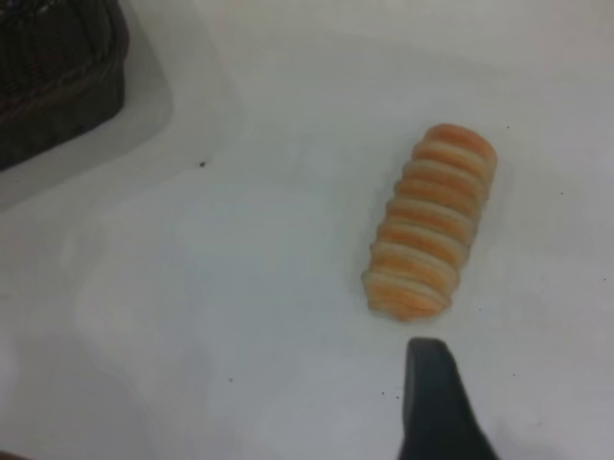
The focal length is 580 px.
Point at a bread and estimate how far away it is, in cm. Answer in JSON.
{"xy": [432, 230], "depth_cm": 38.9}
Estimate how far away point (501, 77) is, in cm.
47.1
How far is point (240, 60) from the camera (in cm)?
51.0
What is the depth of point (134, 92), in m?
0.513
